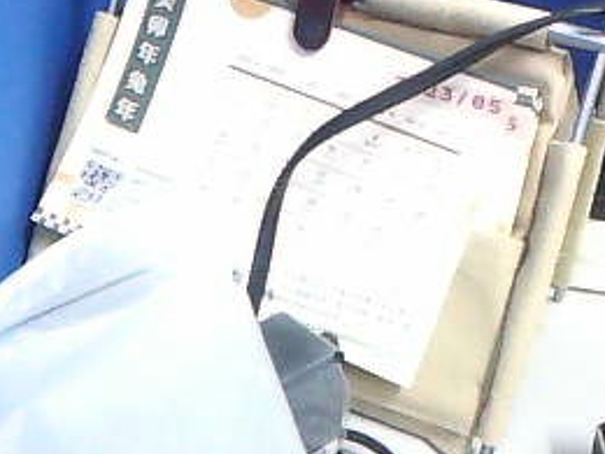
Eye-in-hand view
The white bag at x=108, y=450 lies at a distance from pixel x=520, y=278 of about 6 inches.
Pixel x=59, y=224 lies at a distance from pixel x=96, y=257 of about 2 inches.
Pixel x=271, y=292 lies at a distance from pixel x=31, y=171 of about 4 inches.
